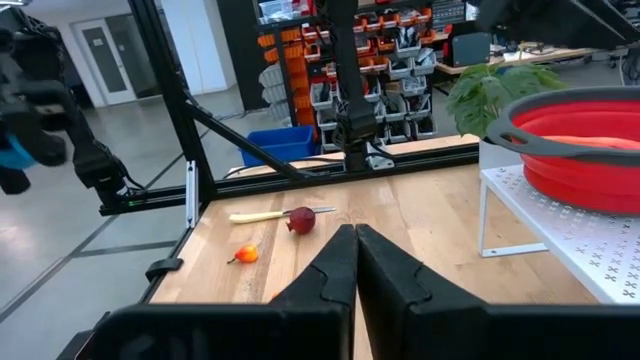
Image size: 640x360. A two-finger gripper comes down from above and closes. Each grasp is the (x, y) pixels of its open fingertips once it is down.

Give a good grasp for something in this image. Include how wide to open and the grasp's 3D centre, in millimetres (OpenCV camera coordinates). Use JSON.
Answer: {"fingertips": [[285, 237], [319, 215]], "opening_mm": 84, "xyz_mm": [-32, 82, 594]}

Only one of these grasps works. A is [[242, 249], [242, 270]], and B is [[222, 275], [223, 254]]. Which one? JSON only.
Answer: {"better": "A", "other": "misses"}

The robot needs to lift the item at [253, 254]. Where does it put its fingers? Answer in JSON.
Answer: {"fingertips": [[224, 262], [269, 251]]}

